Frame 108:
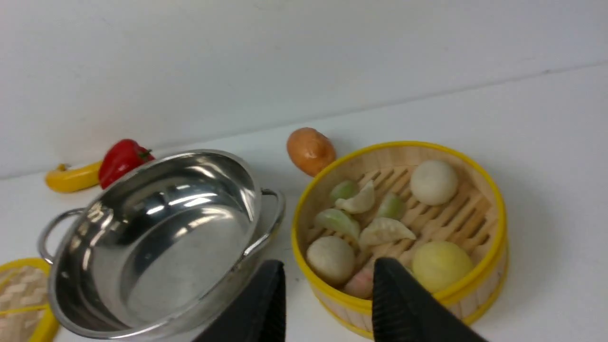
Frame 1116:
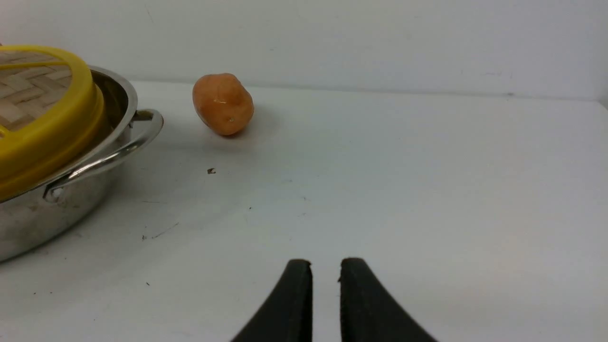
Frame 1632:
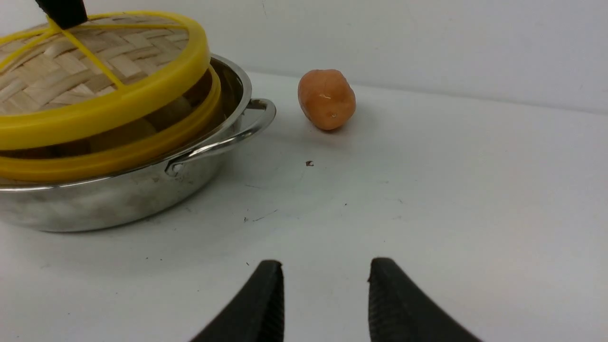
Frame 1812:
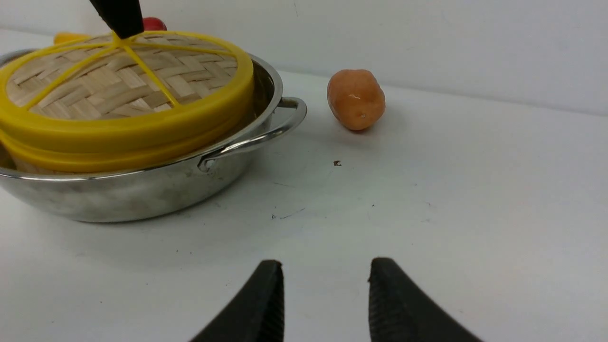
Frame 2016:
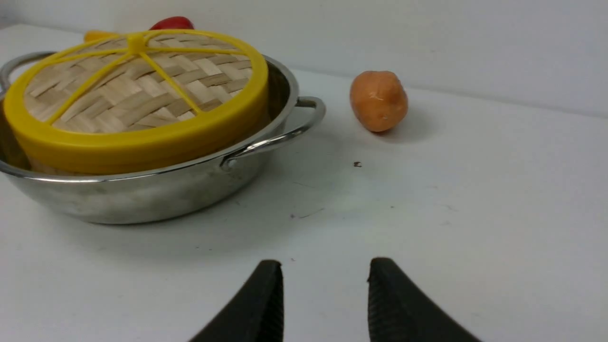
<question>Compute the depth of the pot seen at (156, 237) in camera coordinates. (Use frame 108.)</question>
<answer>About 21.2 inches.</answer>
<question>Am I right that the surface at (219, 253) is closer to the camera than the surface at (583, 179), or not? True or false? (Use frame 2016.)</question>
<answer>true</answer>
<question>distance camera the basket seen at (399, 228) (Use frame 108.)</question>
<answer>The depth is 17.2 inches.</answer>
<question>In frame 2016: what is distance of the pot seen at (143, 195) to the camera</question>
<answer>Close to 11.5 inches.</answer>
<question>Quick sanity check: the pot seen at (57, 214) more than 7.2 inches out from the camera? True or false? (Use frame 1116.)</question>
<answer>true</answer>
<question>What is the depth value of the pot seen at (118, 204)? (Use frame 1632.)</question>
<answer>Around 12.0 inches.</answer>
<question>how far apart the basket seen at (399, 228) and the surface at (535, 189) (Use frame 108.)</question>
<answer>I get 6.6 inches.</answer>
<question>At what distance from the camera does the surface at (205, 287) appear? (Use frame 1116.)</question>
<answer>Roughly 11.5 inches.</answer>
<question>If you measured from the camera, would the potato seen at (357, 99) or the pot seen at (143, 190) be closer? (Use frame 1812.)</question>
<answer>The pot, I think.</answer>
